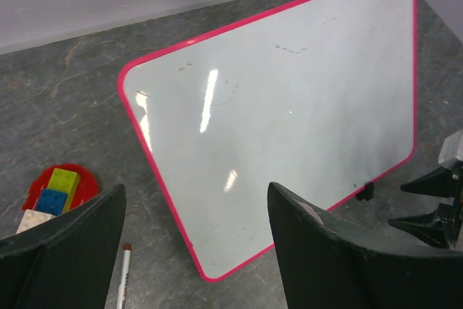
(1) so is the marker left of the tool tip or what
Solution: Yes.
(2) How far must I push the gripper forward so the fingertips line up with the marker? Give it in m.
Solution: 0.015 metres.
